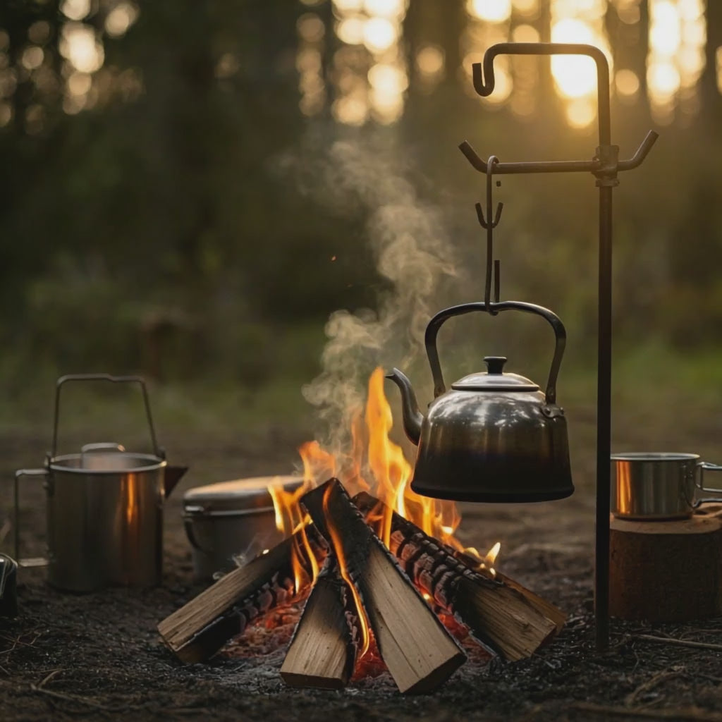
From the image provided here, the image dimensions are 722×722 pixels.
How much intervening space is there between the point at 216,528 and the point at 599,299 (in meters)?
2.16

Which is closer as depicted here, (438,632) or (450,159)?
(438,632)

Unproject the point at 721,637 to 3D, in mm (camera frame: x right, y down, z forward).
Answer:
(1172, 897, 3143)

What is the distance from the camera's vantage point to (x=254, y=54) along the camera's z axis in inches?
532

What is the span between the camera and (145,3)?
12.8 m

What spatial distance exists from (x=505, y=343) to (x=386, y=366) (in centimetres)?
534

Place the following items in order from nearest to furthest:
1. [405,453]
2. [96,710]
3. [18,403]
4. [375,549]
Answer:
[96,710]
[375,549]
[405,453]
[18,403]

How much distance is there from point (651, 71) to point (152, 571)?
804 inches

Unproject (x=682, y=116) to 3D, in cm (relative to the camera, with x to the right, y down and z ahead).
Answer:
(670, -510, 2019)

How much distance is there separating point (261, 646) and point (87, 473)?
3.87 ft

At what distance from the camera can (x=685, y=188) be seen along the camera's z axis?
1762 centimetres

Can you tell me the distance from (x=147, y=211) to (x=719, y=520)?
11.4 meters

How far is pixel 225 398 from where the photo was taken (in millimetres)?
11633

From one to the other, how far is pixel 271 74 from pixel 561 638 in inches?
458

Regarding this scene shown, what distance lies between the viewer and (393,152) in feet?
47.4

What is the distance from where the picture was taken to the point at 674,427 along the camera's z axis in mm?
9453

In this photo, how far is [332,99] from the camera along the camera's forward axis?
18953 millimetres

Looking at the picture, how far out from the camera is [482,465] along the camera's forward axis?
8.57 feet

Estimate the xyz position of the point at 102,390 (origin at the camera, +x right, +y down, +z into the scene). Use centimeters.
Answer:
(-322, 36, 1205)

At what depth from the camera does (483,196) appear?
12812 millimetres

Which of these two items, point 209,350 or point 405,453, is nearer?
point 405,453

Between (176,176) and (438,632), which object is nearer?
(438,632)

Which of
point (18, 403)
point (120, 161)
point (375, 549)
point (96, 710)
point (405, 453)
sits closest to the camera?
point (96, 710)
